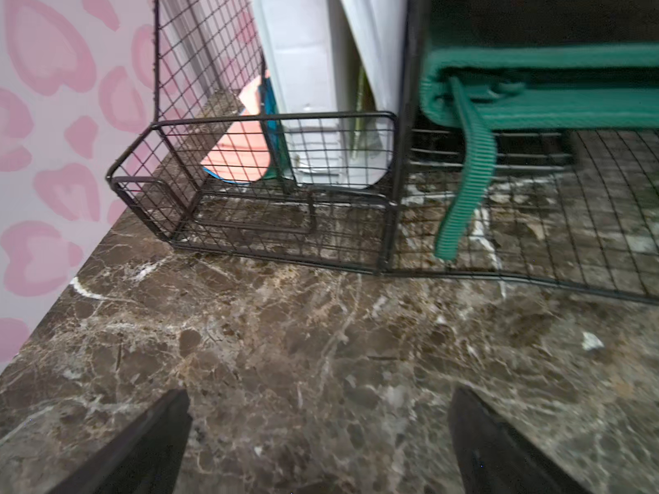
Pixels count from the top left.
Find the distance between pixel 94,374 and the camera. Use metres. 0.178
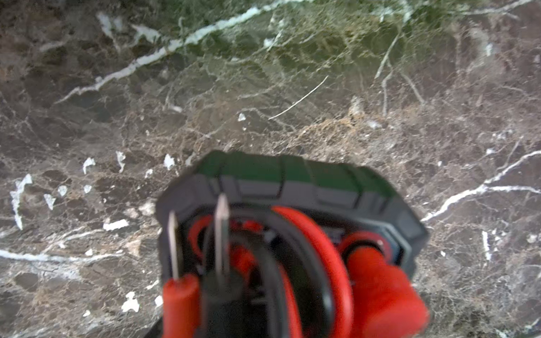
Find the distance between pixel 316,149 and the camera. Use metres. 0.231
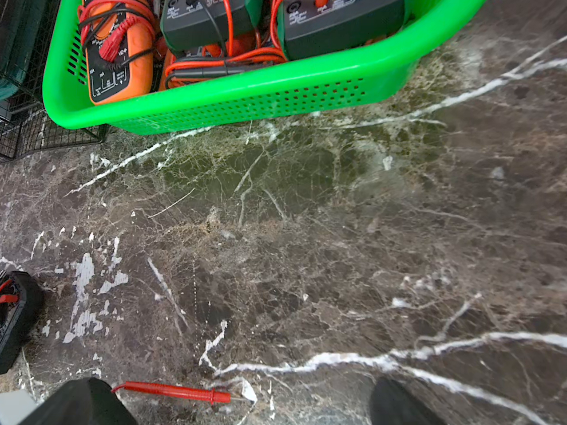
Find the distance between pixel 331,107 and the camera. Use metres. 0.266
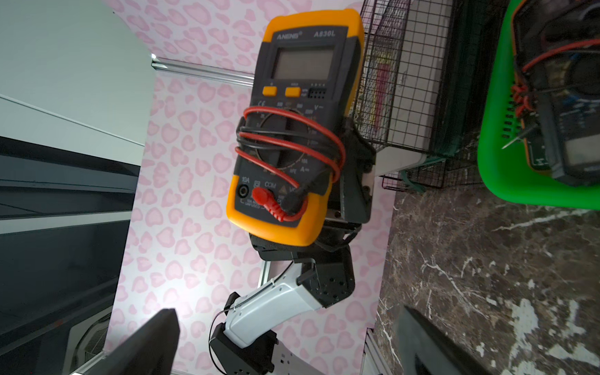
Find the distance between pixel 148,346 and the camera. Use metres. 0.072
